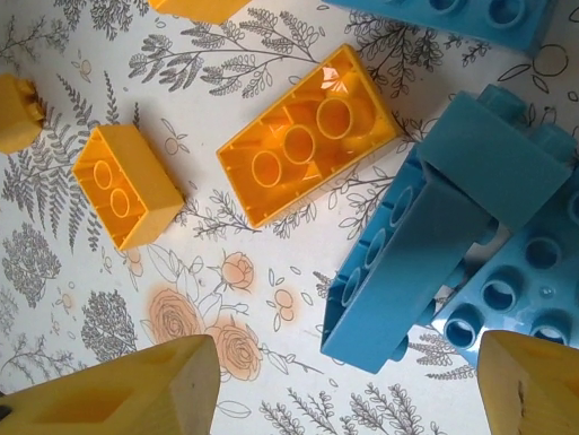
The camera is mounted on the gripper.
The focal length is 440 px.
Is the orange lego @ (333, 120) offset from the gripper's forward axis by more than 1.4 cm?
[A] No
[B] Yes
[B] Yes
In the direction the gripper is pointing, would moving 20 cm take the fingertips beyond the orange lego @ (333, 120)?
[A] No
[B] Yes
[B] Yes
